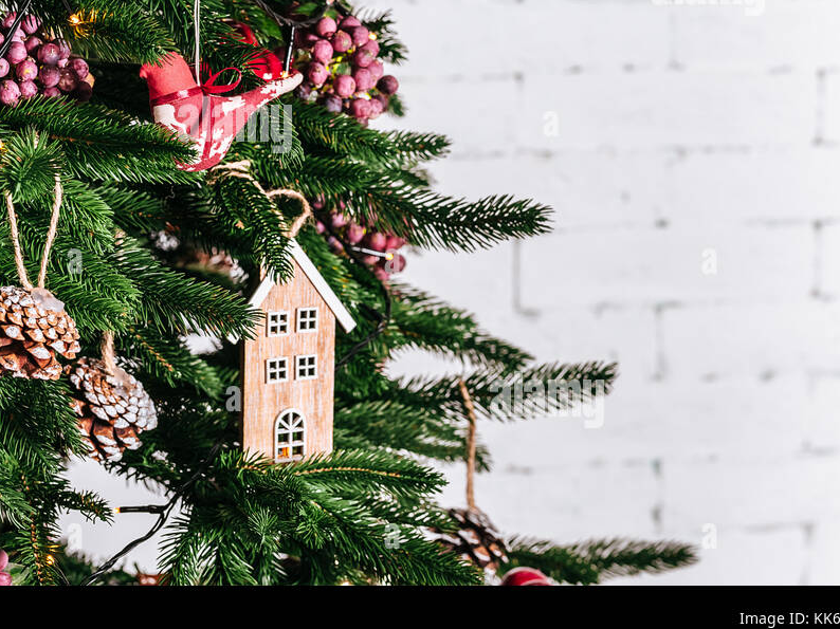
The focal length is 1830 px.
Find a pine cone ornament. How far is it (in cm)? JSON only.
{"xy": [22, 335], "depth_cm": 90.1}
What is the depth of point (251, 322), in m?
0.98
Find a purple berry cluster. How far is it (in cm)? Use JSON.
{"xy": [24, 66], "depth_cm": 95.5}
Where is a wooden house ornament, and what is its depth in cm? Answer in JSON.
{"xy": [293, 364], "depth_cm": 102.0}
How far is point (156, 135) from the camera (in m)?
0.96
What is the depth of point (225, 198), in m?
1.01
